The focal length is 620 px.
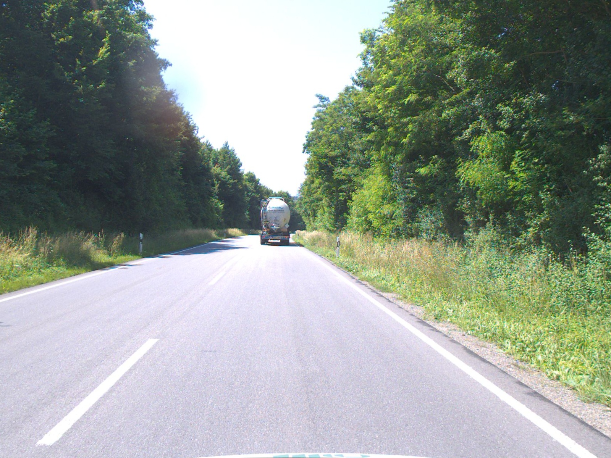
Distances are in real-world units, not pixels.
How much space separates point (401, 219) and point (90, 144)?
17817 millimetres

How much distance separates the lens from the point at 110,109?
38972mm

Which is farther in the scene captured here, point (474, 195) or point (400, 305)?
point (474, 195)

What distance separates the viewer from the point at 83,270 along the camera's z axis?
774 inches

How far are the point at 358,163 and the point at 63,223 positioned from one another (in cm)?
2631

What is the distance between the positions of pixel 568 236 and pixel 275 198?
37.1 meters

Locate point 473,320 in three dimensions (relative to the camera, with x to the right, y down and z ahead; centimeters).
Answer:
(276, 142, 1021)

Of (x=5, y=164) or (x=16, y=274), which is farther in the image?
(x=5, y=164)

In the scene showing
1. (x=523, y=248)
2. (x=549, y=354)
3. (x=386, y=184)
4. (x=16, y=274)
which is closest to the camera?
(x=549, y=354)

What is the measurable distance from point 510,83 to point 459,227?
6.27m

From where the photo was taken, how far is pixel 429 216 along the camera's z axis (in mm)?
27806

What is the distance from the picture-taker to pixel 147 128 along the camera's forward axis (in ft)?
132

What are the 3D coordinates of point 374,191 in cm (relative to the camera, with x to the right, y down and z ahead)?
(424, -224, 3823)

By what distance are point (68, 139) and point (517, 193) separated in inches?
1094

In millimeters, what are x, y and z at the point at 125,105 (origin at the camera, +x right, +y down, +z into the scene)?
(-11252, -7355, 38267)

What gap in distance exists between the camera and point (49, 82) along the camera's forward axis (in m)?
33.6

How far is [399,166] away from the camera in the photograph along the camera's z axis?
3250 cm

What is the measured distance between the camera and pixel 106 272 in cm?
1964

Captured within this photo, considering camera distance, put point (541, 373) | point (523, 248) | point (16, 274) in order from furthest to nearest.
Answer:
point (523, 248)
point (16, 274)
point (541, 373)

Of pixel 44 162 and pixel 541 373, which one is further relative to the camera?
pixel 44 162

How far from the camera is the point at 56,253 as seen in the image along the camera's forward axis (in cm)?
1988

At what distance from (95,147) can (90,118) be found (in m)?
1.74

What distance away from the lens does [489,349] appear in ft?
27.0
